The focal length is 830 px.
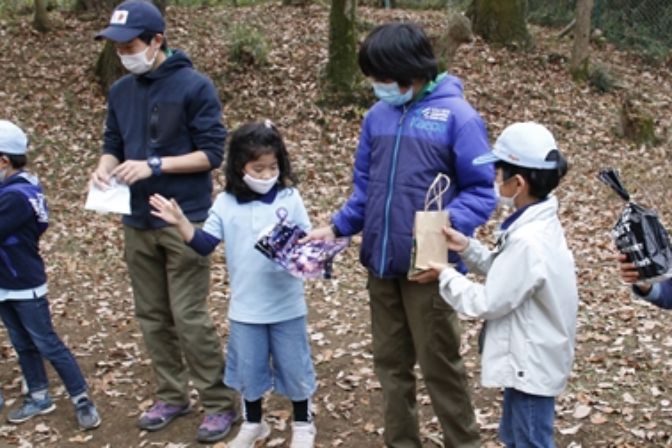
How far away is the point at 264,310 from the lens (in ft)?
14.7

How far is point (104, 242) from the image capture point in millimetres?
8918

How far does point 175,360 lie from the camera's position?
16.9 feet

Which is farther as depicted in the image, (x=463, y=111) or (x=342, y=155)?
(x=342, y=155)

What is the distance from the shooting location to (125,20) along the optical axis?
4.54 m

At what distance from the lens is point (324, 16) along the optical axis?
1602 centimetres

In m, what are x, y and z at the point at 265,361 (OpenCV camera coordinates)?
(-0.38, 0.76, 4.61)

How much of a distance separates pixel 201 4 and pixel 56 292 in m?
11.7

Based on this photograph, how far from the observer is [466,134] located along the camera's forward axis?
3.73 metres

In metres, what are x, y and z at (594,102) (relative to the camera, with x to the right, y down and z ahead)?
(4.07, -1.92, 12.89)

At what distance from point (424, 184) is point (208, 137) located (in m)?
1.45

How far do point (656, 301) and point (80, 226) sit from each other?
288 inches

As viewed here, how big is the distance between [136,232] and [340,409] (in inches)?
65.7

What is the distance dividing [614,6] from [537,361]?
14416 millimetres

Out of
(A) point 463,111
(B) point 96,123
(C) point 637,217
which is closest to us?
(C) point 637,217

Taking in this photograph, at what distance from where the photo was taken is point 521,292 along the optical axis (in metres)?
3.31

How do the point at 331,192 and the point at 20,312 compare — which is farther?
the point at 331,192

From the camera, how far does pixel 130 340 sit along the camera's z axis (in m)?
6.59

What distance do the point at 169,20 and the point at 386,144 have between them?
12.6m

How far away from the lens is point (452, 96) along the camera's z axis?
12.6 ft

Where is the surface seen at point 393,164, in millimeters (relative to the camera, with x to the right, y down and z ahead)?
(268, -275, 3835)

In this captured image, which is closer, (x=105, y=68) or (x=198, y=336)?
(x=198, y=336)

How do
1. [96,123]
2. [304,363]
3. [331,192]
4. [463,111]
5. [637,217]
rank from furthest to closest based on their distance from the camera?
[96,123], [331,192], [304,363], [463,111], [637,217]
